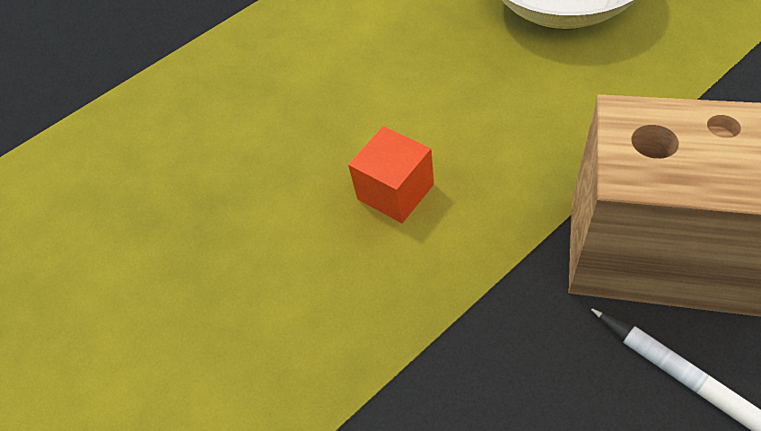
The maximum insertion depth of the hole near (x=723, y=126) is 0.006 m.
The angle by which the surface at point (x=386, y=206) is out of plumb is 0 degrees.
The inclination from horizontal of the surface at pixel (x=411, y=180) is 89 degrees.
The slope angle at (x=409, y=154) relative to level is 0 degrees.
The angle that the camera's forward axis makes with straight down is 35 degrees.
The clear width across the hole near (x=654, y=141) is 0.016 m.
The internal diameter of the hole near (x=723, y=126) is 0.011 m.
